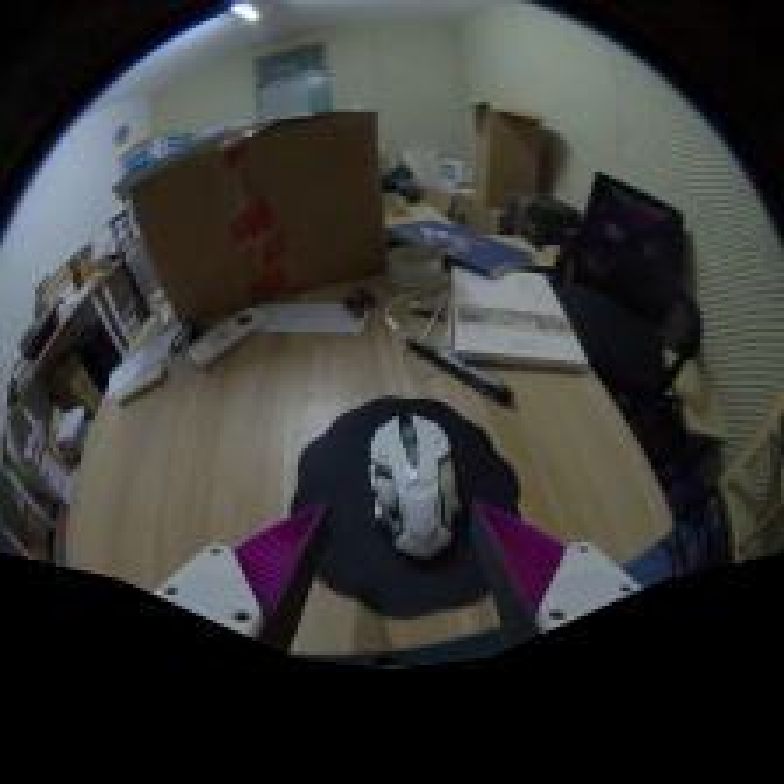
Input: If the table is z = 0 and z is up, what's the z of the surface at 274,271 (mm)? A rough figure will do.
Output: Roughly 57 mm
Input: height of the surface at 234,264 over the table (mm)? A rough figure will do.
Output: Roughly 91 mm
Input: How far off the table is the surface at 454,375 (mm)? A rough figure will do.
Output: Roughly 0 mm
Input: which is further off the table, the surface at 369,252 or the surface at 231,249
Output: The surface at 231,249
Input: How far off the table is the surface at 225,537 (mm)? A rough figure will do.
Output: Roughly 0 mm
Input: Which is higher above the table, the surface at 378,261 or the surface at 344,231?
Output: The surface at 344,231
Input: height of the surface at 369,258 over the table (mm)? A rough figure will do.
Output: Roughly 36 mm
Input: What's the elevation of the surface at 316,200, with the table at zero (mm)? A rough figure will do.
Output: Roughly 159 mm
